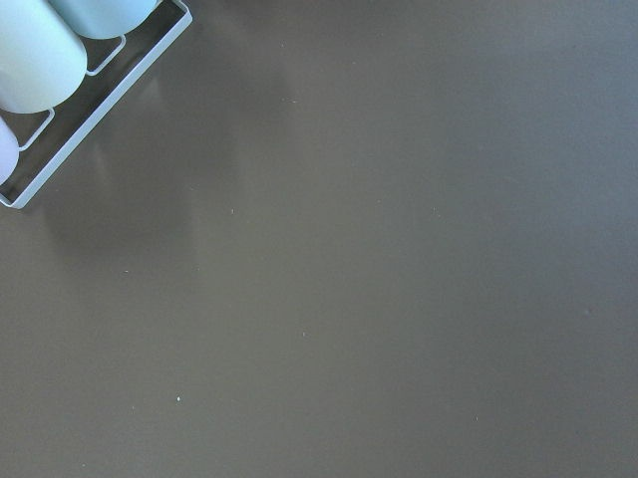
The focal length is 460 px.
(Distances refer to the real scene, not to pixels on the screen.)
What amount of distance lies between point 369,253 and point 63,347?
10.72 inches

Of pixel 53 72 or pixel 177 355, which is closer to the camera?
pixel 53 72

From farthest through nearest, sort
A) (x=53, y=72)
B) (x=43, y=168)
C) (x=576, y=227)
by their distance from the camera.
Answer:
(x=576, y=227) > (x=43, y=168) > (x=53, y=72)

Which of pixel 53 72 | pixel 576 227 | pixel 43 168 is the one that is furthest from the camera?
pixel 576 227

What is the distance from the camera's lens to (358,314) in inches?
15.87

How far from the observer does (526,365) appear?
1.333 ft

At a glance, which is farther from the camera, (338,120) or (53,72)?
(338,120)

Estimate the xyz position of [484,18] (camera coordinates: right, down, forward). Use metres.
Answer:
(0.151, -0.205, 0.424)

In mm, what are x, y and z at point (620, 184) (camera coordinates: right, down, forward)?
(273, -52, 420)

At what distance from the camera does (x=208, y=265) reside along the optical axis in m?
0.400

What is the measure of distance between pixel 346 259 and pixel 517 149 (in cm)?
18.4

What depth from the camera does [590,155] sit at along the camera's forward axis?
0.420 meters

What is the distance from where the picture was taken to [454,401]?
1.318ft

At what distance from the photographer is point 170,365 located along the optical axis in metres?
0.394

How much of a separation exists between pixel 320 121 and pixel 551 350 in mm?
287

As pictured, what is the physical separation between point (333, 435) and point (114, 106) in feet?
1.126

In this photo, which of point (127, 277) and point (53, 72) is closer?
point (53, 72)

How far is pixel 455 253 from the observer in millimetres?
410

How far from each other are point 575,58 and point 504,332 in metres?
0.260

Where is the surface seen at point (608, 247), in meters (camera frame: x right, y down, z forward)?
(0.260, 0.005, 0.416)

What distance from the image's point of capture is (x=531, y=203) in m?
0.415

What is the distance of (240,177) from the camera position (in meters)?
0.406

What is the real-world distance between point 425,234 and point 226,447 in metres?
0.250
